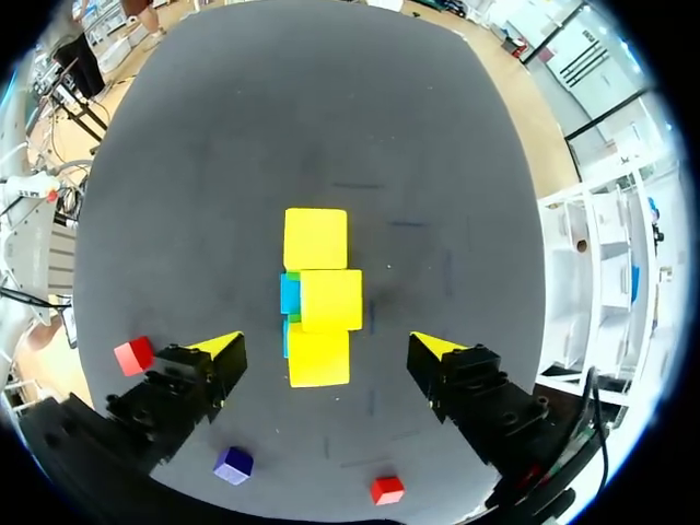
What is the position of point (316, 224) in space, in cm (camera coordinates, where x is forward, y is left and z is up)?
(11.3, 0.9, 1.5)

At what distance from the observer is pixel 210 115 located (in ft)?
0.66

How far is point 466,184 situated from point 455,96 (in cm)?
16.2

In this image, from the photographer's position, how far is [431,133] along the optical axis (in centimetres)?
23.7

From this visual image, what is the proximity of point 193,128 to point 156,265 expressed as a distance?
0.511 ft

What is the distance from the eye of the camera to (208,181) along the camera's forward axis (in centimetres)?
19.4

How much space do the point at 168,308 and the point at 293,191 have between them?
165mm

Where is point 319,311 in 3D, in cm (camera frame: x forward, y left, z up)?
(10.9, 0.7, -2.7)

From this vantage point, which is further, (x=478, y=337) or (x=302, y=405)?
(x=478, y=337)

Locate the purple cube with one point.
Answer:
(234, 465)

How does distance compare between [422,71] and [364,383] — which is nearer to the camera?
[364,383]

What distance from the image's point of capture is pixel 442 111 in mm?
247

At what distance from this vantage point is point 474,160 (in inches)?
9.57

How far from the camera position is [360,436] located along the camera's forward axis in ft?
0.61

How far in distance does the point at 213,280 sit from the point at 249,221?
0.06 meters

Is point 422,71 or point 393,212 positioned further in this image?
point 422,71

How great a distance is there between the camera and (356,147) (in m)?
0.22

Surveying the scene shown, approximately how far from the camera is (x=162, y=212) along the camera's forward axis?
183 millimetres
